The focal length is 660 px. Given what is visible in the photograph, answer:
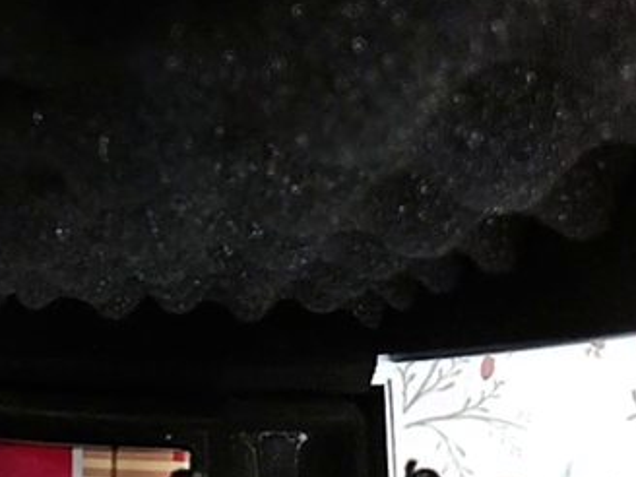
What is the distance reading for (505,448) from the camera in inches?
8.28

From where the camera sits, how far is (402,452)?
8.06 inches

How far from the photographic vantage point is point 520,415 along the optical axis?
8.45 inches

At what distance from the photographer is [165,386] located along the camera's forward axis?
16.0cm

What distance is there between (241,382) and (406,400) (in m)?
0.069

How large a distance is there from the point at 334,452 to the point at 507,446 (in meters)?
0.062

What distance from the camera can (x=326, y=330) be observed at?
169 millimetres

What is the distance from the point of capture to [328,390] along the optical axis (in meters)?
0.171

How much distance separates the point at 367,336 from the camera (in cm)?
17.0

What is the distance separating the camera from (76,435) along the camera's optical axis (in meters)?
0.164

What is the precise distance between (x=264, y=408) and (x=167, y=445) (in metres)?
0.030

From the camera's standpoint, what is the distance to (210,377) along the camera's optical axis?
0.533 feet

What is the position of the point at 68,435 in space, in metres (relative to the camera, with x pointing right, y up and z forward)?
(-0.066, -0.054, 0.164)

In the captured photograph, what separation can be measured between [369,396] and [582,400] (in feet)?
0.303

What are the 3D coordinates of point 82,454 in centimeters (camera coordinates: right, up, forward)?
(-6.2, -5.9, 16.4)

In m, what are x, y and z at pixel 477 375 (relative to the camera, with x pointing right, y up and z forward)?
(0.054, -0.047, 0.217)

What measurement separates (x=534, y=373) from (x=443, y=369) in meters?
0.034

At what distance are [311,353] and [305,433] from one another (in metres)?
0.039
